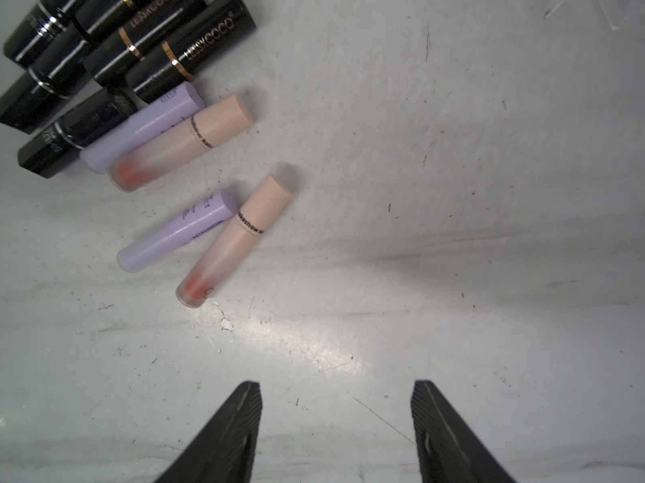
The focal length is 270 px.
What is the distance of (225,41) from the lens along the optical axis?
0.516 ft

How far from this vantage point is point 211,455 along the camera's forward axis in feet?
0.209

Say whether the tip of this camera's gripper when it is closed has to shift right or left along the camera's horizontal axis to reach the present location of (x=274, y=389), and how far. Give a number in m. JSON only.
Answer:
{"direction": "left", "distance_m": 0.038}

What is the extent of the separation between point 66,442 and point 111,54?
0.870 feet

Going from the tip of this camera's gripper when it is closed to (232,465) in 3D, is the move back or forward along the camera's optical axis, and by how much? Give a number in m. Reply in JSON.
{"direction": "back", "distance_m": 0.023}

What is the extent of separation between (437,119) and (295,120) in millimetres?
85

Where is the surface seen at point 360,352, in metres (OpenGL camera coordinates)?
(0.025, -0.067, -0.175)

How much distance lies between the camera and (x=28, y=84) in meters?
0.177

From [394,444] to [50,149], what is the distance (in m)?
0.284

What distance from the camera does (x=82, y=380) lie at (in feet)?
0.692

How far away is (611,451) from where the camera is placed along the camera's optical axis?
0.511 ft

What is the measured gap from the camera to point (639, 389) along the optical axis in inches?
5.92

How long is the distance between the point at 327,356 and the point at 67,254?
19.7cm

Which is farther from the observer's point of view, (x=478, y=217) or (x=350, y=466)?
(x=350, y=466)

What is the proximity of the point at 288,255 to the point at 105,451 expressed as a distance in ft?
0.671

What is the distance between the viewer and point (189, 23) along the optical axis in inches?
6.23

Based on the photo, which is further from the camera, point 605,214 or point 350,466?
point 350,466

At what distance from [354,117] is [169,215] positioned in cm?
13.7

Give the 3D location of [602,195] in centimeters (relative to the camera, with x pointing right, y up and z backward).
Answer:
(15.8, 2.4, -14.5)

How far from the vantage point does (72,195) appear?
19.8 centimetres

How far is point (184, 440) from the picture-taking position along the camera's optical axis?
202 millimetres

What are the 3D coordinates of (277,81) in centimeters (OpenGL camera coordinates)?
(-2.7, 9.2, -16.8)

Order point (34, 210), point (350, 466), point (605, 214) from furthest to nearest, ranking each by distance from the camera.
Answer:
point (34, 210), point (350, 466), point (605, 214)

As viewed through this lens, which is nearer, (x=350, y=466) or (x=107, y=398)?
(x=350, y=466)

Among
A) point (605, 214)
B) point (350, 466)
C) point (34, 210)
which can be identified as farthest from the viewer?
point (34, 210)

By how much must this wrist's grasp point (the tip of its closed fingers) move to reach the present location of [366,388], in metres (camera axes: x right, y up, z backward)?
(0.024, -0.040, -0.082)

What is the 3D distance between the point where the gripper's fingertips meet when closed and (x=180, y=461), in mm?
49
